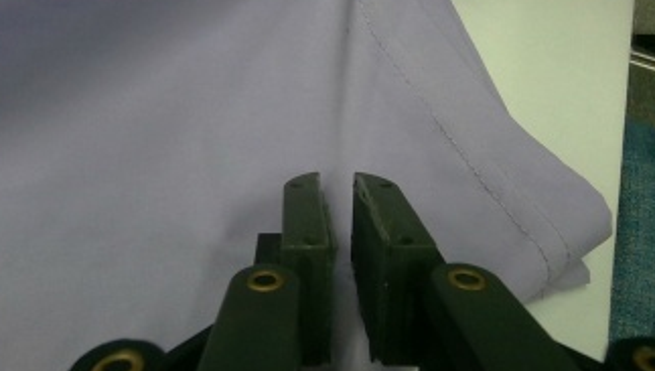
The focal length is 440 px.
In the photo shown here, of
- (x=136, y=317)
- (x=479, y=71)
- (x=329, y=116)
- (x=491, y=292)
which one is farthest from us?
(x=479, y=71)

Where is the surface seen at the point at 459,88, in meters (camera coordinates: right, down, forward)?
(0.035, -0.026, 0.119)

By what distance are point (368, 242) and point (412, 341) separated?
0.74 inches

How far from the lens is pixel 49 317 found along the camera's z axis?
0.084 meters

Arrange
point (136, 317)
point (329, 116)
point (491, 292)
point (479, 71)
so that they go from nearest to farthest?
point (491, 292) < point (136, 317) < point (329, 116) < point (479, 71)

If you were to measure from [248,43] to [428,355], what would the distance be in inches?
3.66

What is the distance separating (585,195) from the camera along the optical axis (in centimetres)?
9.9

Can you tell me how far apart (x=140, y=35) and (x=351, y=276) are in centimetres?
8.5

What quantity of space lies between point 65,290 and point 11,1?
7.5 centimetres

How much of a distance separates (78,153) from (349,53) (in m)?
0.075

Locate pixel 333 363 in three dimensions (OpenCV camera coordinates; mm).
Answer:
(1, 35, 86)

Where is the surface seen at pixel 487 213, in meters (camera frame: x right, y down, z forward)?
(0.035, 0.006, 0.100)

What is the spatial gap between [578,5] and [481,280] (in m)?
0.141

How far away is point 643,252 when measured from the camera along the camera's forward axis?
19.0 cm

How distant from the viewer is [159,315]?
0.086 meters

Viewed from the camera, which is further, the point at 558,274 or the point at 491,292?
the point at 558,274

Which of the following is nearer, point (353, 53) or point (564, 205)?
point (564, 205)

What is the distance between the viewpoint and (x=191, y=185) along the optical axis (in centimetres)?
9.7

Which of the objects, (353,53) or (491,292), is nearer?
(491,292)

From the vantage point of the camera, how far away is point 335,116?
0.359 feet

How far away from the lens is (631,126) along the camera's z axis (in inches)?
9.30

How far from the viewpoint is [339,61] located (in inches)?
4.67

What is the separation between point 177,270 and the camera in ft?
0.296
